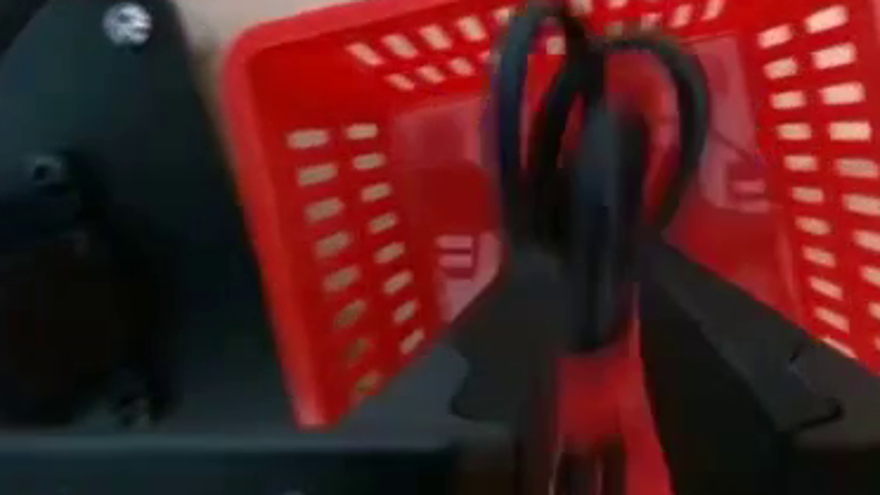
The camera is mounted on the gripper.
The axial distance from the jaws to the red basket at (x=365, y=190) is six centimetres.
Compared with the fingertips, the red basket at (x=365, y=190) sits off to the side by five centimetres to the left.
